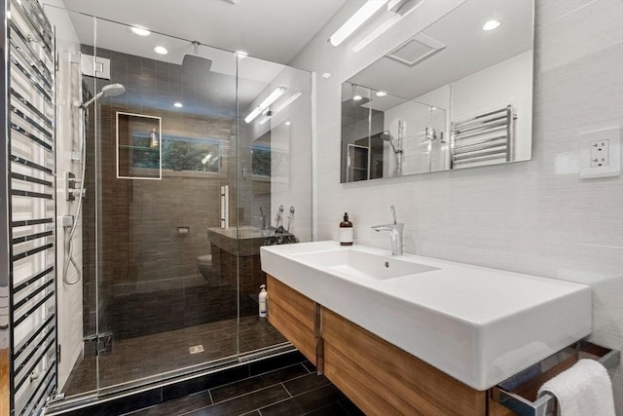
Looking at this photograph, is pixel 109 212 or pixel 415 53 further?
pixel 109 212

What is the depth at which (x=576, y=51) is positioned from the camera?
2.75 ft

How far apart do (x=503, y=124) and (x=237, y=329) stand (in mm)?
2092

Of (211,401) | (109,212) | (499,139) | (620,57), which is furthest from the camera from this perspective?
(109,212)

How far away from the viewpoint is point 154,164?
7.01 feet

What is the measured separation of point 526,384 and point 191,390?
1.75m

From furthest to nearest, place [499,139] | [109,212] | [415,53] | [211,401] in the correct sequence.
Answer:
[109,212]
[211,401]
[415,53]
[499,139]

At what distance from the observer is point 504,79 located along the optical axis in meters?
1.02

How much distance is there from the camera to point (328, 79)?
6.66 feet

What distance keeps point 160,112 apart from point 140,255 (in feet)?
3.56

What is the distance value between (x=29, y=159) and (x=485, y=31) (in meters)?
2.03

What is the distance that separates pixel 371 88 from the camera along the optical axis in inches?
63.5

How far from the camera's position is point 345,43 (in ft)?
6.07

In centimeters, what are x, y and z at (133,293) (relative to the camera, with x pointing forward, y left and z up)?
(211, 132, -64)

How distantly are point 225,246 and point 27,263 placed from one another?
1.18 metres

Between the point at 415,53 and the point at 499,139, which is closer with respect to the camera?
the point at 499,139

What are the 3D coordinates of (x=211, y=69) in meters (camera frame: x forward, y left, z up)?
(2.22, 0.78, 1.08)

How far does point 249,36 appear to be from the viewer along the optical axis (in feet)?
7.18

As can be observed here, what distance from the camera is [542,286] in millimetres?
805

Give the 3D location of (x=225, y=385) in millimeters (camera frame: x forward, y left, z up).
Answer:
(1775, 538, -1107)

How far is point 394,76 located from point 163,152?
5.64 feet

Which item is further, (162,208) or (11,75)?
(162,208)

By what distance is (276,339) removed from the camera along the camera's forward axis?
6.87 ft
